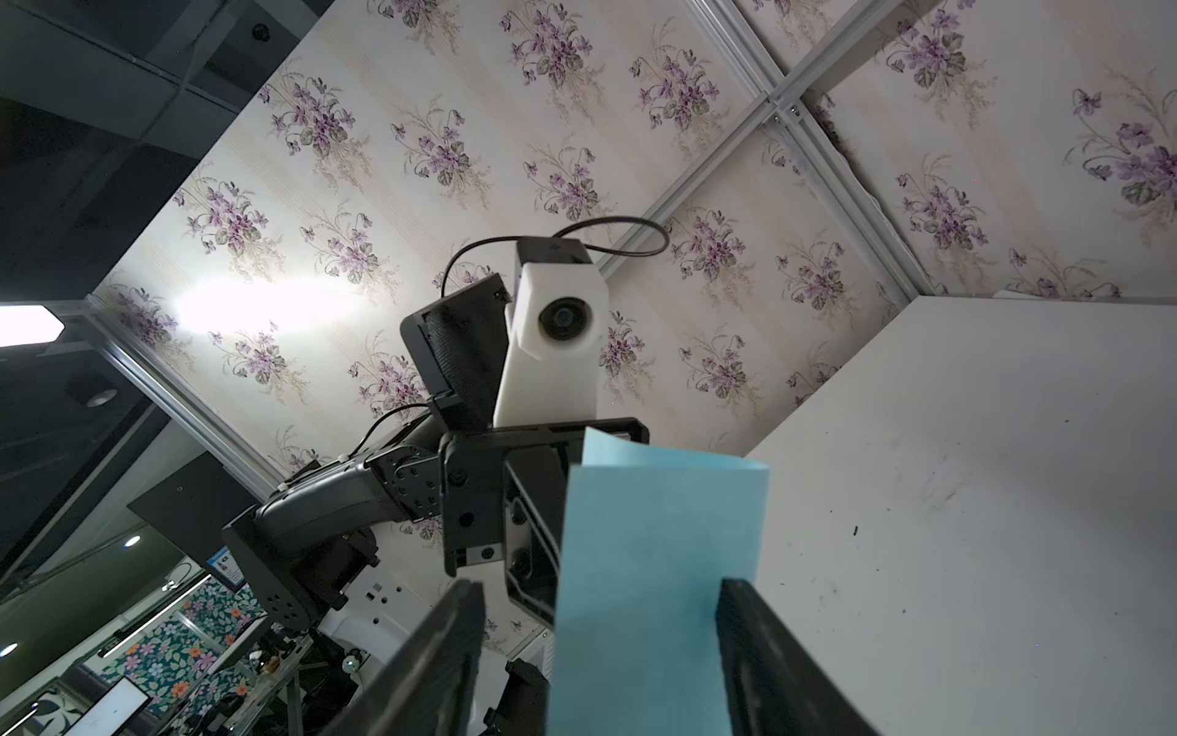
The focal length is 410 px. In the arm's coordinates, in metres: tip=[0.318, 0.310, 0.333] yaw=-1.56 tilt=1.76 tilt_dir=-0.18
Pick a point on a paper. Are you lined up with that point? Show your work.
Paper: at (656, 560)
Spot straight below the gripper: below the image
Offset right in the image ≈ 0.019 m
Offset up in the image ≈ -0.006 m, ignoring height (the point only appears above the landing spot because of the viewpoint)
Image right, in the arm's axes = (cos(yaw), sin(yaw)) = (cos(-1.56), sin(-1.56)) = (0.011, -1.000)
Image up, in the arm's axes = (-sin(yaw), cos(yaw)) = (1.000, 0.011)
Move = offset right · image right + offset up · image up = 0.019 · (0.011, -1.000) + (-0.006) · (1.000, 0.011) = (-0.006, -0.019) m
Goal = tip + move = (0.318, 0.310) + (-0.006, -0.019) = (0.312, 0.291) m
Length of the move = √((-0.006)² + (-0.019)²) = 0.01992 m
Lined up (within 0.02 m)? 0.01992 < 0.02, so yes
